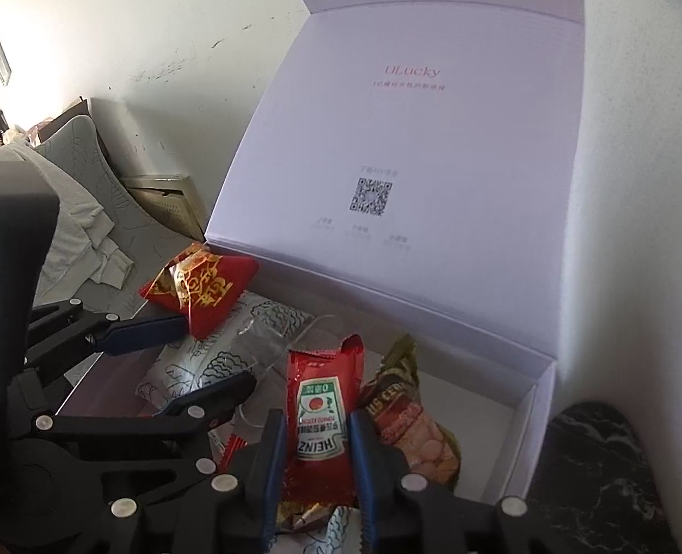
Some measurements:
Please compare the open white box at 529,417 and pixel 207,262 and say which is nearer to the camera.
the open white box at 529,417
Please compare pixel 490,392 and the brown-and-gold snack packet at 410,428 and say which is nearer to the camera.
the brown-and-gold snack packet at 410,428
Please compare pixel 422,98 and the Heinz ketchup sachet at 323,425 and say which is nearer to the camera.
the Heinz ketchup sachet at 323,425
